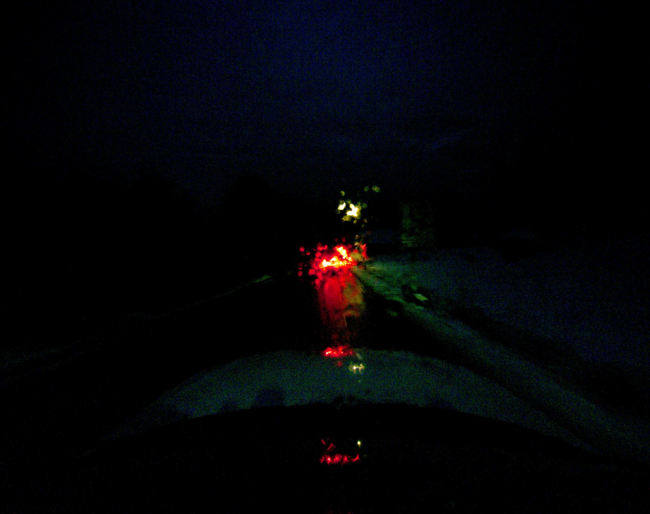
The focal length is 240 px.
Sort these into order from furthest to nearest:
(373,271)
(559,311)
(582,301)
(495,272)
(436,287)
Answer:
(373,271), (495,272), (436,287), (582,301), (559,311)

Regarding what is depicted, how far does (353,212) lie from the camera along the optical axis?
26654 mm

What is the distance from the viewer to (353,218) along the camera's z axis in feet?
87.3

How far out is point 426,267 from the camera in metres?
21.3

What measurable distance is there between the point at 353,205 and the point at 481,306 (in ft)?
65.9

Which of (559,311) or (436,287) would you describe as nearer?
(559,311)

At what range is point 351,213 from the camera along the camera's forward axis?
87.5 feet

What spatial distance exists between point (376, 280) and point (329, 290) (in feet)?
13.6

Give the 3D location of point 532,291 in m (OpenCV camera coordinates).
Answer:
(7.57, 1.31, 9.09)

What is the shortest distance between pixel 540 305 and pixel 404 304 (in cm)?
402

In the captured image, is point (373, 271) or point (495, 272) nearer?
point (495, 272)

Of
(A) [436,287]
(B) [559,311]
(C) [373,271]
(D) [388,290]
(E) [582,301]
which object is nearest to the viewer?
(B) [559,311]

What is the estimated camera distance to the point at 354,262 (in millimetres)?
26973

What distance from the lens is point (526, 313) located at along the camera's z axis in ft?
22.3

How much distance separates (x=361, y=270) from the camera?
72.2 feet

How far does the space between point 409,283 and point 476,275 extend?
14.0ft

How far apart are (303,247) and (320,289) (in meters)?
63.1

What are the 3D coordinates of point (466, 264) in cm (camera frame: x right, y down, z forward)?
(1152, 71, 2043)

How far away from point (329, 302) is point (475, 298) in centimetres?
553

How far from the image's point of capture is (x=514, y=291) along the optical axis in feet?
30.7

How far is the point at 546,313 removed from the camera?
6.57 metres

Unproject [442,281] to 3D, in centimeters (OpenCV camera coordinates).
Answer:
(614, 141, 1322)
